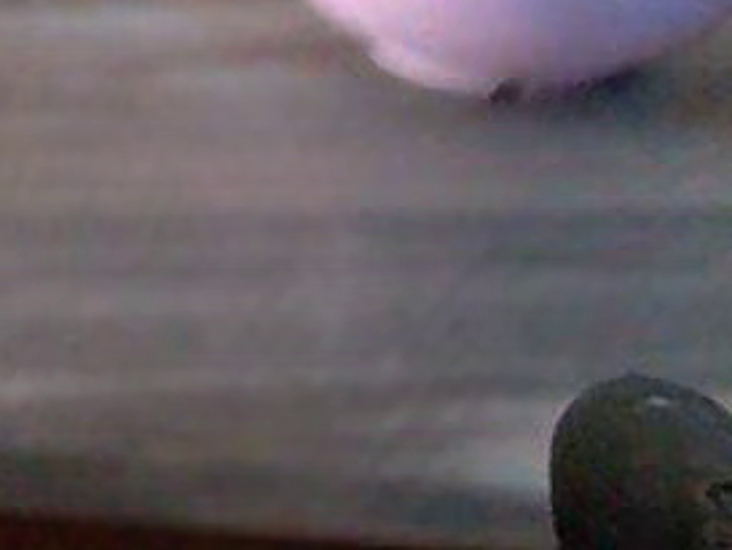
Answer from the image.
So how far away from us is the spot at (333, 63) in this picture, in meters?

approx. 0.281 meters

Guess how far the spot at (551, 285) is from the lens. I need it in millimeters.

approx. 208 millimeters

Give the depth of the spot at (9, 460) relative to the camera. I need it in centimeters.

approx. 16.5 centimeters

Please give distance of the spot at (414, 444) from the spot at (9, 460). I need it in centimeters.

approx. 6.4 centimeters

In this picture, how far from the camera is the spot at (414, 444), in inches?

approx. 6.8 inches

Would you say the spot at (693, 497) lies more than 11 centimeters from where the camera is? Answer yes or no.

no

